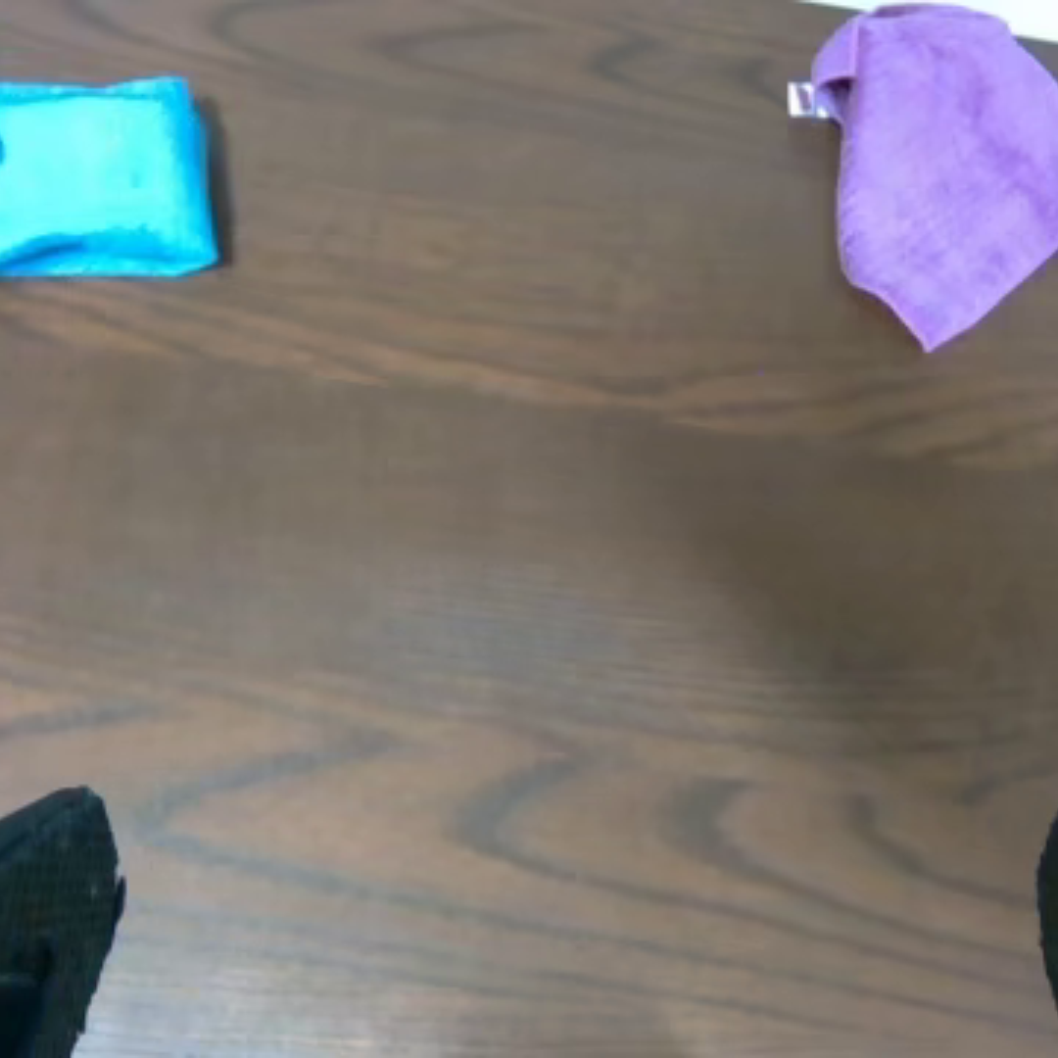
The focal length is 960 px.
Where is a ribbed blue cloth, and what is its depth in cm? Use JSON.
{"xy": [69, 195], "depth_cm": 48.7}
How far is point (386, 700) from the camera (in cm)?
42.7
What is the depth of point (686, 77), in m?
0.607
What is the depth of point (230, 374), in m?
0.487
